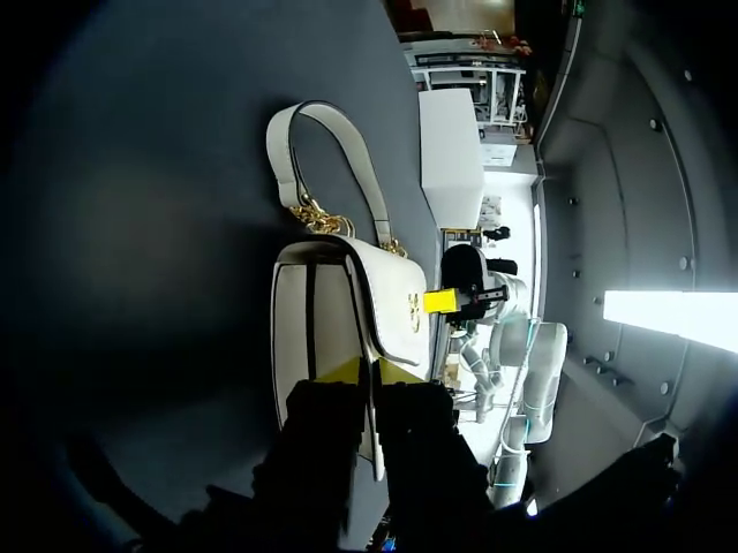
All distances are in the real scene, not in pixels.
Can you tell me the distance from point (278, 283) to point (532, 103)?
520.7 cm

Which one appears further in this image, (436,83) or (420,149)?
(436,83)

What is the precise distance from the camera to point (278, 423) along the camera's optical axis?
131mm

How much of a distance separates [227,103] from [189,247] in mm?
73

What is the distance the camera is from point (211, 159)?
84mm

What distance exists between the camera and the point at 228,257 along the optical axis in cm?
10.1

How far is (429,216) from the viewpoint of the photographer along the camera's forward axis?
2.289 ft

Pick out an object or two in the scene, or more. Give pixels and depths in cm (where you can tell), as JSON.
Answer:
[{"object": "gold clasp", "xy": [413, 309]}, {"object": "strap", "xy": [336, 151], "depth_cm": 18.5}]

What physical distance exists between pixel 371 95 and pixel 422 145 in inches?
12.85

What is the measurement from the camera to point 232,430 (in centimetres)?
9.6

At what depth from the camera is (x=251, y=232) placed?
0.114m

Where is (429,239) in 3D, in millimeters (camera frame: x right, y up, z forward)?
(182, 107, 708)

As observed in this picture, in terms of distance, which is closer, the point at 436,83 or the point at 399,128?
the point at 399,128

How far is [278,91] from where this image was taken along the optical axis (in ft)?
0.367

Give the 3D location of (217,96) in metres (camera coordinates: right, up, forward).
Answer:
(-0.072, 0.085, 0.075)

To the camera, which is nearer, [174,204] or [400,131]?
[174,204]

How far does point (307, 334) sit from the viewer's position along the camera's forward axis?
0.387 feet

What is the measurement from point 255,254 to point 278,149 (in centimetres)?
5.7
